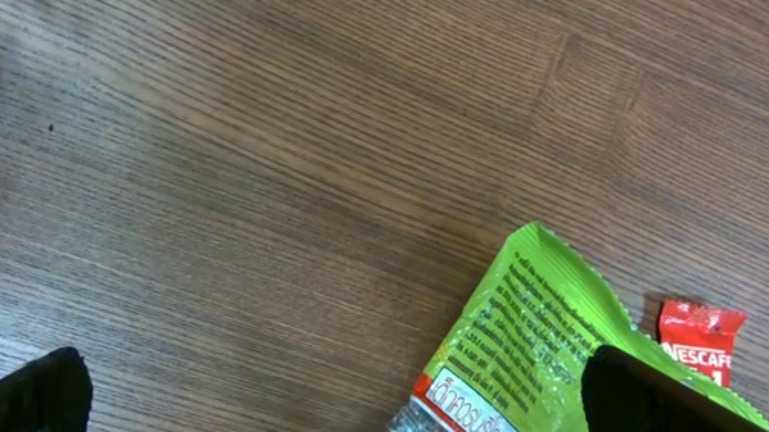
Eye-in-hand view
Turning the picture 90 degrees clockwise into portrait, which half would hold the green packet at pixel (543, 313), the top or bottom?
bottom
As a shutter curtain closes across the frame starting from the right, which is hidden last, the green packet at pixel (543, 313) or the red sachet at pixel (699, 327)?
the green packet
